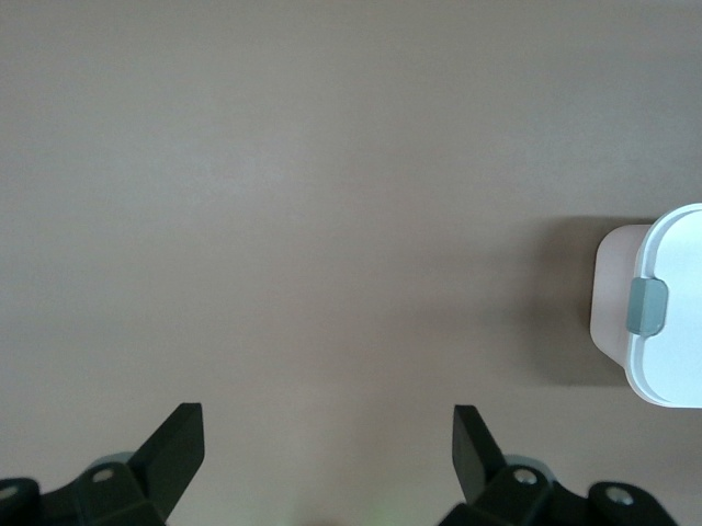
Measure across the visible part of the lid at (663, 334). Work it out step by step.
Physical size ≈ 22.6 cm
Opposite edges: (663, 216), (663, 404)
Apparent size = 404 - 216 = 188 px
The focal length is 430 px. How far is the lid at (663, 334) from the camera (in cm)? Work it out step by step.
Depth = focal length × physical size / apparent size = 430 × 22.6 / 188 = 51.7 cm
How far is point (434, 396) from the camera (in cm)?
66.3
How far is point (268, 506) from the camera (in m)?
0.692
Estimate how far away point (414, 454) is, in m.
0.678
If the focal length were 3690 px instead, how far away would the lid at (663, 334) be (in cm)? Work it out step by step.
Depth = focal length × physical size / apparent size = 3690 × 22.6 / 188 = 443.6 cm
